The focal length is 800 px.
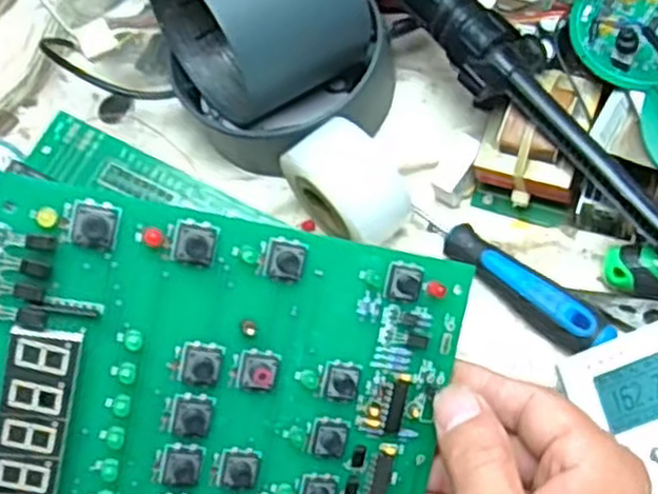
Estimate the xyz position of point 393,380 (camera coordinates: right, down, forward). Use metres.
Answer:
(0.024, 0.050, 0.298)

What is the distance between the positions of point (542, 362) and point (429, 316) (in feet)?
0.275

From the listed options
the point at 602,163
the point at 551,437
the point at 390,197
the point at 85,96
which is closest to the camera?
the point at 551,437

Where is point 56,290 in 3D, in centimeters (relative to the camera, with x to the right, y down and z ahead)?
(-8.3, 1.4, 26.9)

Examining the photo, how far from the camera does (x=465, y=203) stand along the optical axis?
0.402 meters

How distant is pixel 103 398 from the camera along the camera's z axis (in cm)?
27.7

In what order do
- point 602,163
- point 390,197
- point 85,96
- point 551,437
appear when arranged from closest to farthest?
point 551,437 → point 602,163 → point 390,197 → point 85,96

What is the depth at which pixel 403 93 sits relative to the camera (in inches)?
17.11

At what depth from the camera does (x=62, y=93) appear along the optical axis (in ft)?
1.558

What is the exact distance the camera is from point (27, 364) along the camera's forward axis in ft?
0.860

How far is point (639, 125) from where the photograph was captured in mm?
345

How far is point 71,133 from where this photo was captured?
0.412 metres

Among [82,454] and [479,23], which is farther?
[479,23]

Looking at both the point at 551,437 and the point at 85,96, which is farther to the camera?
the point at 85,96

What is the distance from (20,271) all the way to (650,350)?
23.0 centimetres

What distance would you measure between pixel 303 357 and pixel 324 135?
12.5cm

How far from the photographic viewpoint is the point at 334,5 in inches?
14.91

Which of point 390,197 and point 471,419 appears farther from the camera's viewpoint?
point 390,197

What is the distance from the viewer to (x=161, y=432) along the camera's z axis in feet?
0.929

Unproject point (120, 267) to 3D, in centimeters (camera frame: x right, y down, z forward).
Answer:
(-6.5, 0.7, 27.4)

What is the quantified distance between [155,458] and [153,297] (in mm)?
55

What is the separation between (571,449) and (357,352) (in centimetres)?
8.5

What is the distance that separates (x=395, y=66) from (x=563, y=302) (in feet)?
0.549
